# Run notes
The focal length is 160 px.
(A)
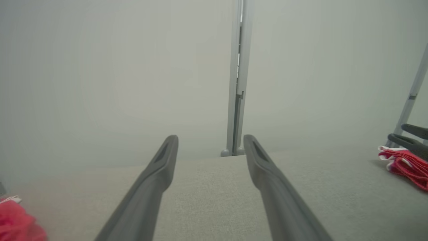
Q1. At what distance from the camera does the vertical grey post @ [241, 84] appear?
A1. Depth: 66.1 centimeters.

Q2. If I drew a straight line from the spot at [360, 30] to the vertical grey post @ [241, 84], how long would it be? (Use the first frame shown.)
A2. They're about 56.4 centimeters apart.

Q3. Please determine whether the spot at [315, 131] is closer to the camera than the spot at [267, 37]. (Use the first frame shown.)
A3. Nope

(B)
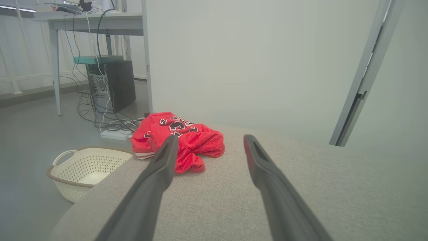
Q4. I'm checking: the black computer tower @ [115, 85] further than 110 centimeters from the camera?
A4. Yep

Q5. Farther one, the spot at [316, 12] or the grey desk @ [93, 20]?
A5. I'd go with the grey desk @ [93, 20].

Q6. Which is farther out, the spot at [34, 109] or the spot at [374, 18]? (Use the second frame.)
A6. The spot at [34, 109].

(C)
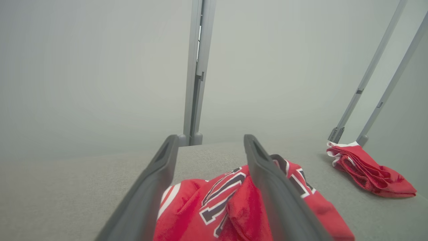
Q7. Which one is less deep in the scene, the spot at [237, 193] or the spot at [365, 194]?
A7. The spot at [237, 193] sits closer.

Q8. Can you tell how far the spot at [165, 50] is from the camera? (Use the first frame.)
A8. Roughly 55.6 centimeters.

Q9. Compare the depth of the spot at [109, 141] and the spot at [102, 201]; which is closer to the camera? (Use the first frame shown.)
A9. That's the spot at [102, 201].

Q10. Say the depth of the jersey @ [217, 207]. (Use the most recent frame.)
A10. It's roughly 15.2 centimeters from the lens.

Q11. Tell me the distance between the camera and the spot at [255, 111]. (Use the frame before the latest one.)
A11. About 79.6 centimeters from the camera.

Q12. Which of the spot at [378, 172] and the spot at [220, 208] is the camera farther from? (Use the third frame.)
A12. It would be the spot at [378, 172].

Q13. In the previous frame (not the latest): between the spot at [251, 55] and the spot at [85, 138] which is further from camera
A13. My answer is the spot at [85, 138].

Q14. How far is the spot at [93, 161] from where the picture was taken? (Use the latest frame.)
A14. Depth: 31.2 centimeters.

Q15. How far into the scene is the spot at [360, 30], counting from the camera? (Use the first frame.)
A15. 65.7 centimeters from the camera.

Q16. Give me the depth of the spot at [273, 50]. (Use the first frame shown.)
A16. The camera is 63.4 centimeters from the spot at [273, 50].

